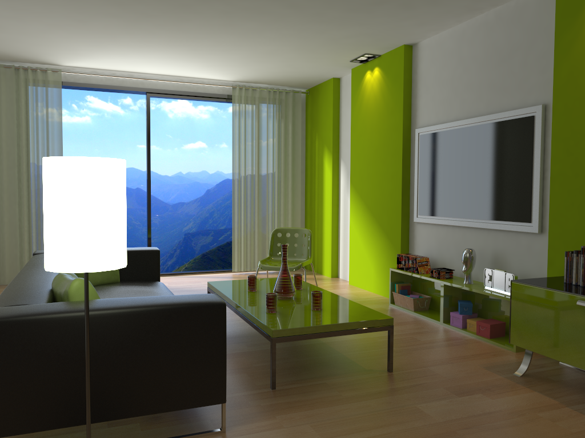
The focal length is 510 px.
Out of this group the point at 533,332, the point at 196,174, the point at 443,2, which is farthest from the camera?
the point at 196,174

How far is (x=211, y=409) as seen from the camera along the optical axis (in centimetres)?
262

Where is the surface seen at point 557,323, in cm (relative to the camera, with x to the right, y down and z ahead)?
(151, 60, 288)

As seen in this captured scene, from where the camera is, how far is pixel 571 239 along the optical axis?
3.37m

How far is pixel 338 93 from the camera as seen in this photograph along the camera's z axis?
6638 millimetres

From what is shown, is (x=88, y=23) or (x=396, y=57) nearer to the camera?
(x=88, y=23)

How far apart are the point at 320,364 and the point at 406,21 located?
3.02 meters

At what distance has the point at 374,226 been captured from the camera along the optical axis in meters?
5.70

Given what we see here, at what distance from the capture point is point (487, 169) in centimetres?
418

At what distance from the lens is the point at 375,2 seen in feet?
13.1

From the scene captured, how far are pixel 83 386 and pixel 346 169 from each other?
486cm

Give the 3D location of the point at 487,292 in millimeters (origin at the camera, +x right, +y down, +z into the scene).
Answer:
(1481, 559, 3856)

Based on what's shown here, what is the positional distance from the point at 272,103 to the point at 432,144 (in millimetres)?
2920

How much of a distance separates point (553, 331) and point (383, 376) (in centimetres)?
102

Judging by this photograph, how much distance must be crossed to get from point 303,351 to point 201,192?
9817mm

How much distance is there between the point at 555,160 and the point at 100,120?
35.9ft

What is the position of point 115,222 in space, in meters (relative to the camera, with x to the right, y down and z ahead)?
(-0.63, 0.01, 1.79)

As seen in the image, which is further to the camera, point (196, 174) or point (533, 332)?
point (196, 174)

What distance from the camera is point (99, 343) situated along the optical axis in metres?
2.12

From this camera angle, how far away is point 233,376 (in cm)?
310

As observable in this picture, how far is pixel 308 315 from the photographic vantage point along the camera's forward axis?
322 cm

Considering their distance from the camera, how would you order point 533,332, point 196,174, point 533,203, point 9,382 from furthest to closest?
point 196,174, point 533,203, point 533,332, point 9,382

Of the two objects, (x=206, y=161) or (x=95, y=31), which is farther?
(x=206, y=161)
